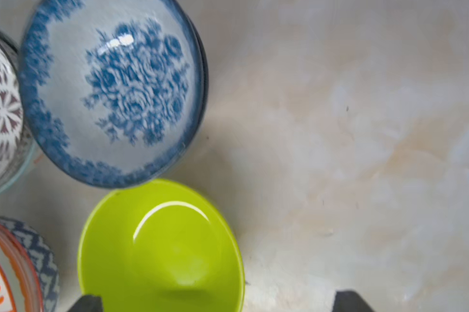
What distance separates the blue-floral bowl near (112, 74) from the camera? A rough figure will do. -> 23 cm
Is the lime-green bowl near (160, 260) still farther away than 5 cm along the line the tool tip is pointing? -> yes
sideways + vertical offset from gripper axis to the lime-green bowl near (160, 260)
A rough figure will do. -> 4 cm left, then 11 cm down
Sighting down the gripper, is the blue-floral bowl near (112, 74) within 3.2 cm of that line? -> no
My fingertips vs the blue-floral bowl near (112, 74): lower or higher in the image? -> lower
